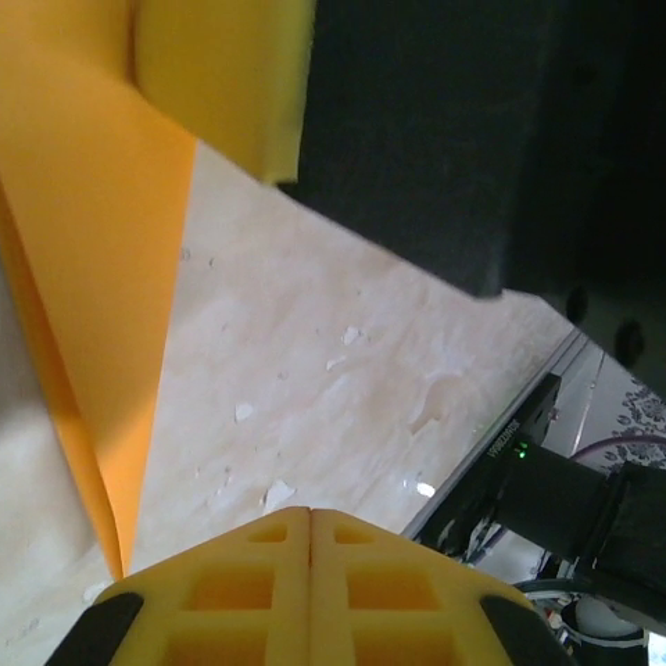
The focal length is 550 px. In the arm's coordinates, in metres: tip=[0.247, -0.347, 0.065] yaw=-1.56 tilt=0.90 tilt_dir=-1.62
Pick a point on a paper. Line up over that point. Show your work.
Paper: at (85, 169)
Spot straight below the gripper: (139, 426)
Offset right in the image ≈ -0.002 m
Offset up in the image ≈ 0.056 m
Image right, in the arm's axes = (cos(yaw), sin(yaw)) = (cos(-1.56), sin(-1.56)) = (0.011, -1.000)
Image up, in the arm's axes = (-sin(yaw), cos(yaw)) = (1.000, 0.011)
Move = offset right * image right + offset up * image up = -0.002 * (0.011, -1.000) + 0.056 * (1.000, 0.011) = (0.056, 0.003) m
Goal = tip + move = (0.247, -0.347) + (0.056, 0.003) = (0.303, -0.344) m
Length of the move = sqrt(0.056^2 + 0.003^2) = 0.056 m
Already lined up (within 0.02 m)? 0.056 >= 0.02, so no
